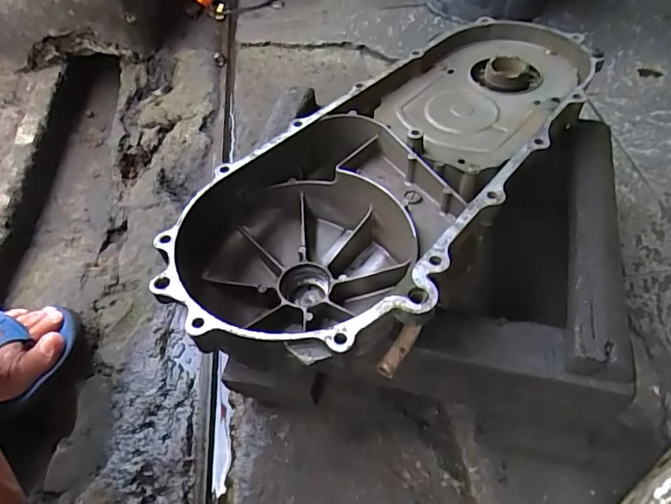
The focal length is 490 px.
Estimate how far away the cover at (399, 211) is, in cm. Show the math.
Opposite edges: (533, 22), (237, 359)
Real size ~ 35.3 cm
Size in pixels = sqrt((533 - 237)**2 + (359 - 22)**2) = 449 px
Distance = focal length * real size / size in pixels = 490 * 35.3 / 449 = 38.5 cm
